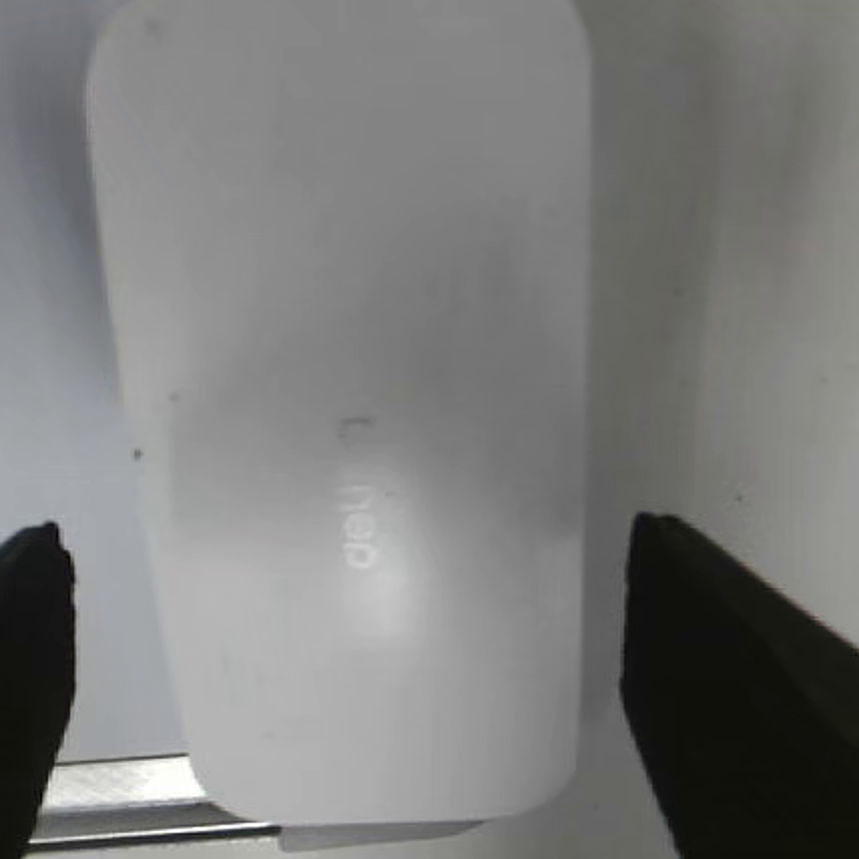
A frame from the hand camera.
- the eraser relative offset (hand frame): left 0.0 inches, up 1.0 inches, forward 0.9 inches
